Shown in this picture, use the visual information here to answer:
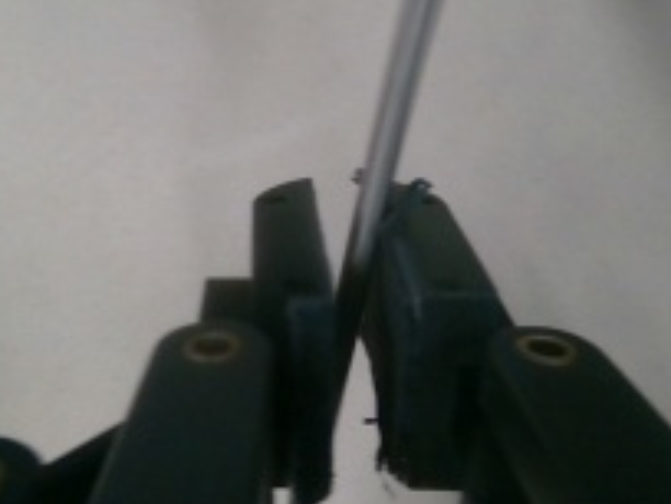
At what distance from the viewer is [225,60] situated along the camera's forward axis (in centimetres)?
18.2

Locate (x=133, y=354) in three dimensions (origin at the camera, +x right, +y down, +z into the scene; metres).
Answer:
(-0.048, 0.024, 0.166)

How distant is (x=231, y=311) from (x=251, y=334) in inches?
0.46

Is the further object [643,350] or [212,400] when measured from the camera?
[643,350]

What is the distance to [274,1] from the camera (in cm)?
18.4

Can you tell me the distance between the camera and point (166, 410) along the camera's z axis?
0.07 meters

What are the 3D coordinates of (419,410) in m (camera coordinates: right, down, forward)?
(0.010, 0.019, 0.087)

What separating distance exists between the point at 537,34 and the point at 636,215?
0.157ft

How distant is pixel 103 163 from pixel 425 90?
81 mm

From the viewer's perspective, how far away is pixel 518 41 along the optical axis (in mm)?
171

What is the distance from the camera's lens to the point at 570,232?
0.16m

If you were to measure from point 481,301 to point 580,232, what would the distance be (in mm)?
83

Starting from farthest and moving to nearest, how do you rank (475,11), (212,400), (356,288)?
(475,11) > (356,288) > (212,400)

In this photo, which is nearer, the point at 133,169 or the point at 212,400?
the point at 212,400

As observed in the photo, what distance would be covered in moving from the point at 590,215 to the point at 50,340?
12.8cm

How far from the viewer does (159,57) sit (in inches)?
7.27

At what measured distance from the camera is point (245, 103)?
178 mm

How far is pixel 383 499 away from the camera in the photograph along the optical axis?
0.492 feet

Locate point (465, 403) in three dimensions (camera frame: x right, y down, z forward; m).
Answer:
(0.016, 0.019, 0.087)

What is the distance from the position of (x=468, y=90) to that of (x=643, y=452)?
4.67 inches

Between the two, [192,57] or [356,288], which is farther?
[192,57]

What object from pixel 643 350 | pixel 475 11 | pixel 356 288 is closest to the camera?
pixel 356 288

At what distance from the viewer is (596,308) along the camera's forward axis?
6.05 inches
